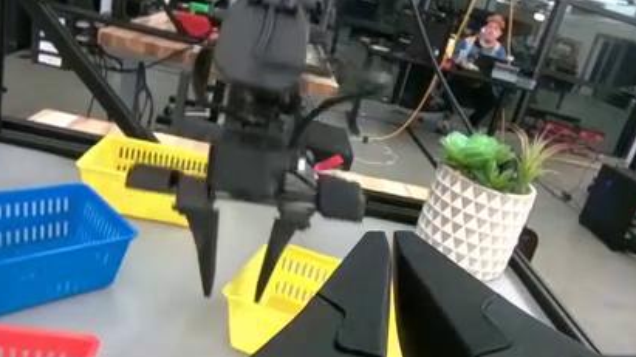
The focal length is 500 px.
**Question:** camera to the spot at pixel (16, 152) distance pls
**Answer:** 2.2 feet

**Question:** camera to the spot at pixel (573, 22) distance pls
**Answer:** 14.2 feet

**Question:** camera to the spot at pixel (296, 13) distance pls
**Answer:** 1.0 feet

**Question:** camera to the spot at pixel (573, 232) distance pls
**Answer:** 10.5 feet

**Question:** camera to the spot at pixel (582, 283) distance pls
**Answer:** 8.3 feet

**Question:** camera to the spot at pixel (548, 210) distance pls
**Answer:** 11.5 feet

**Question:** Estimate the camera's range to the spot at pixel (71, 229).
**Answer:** 1.7 feet

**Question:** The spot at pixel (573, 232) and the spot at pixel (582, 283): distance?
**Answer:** 2.5 feet

